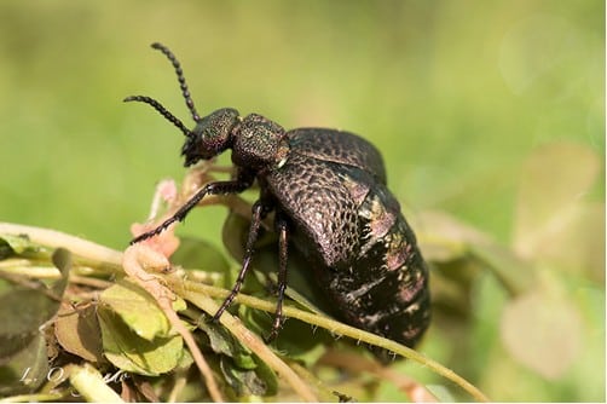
For the dried leaf at pixel (551, 194), the width is 0.7 cm.
Depth-wise, of the green leaf at pixel (137, 346) and the dried leaf at pixel (551, 194), the nearer is the green leaf.
In the real scene, the dried leaf at pixel (551, 194) and the green leaf at pixel (137, 346) are separated by 5.8 cm, point to point.
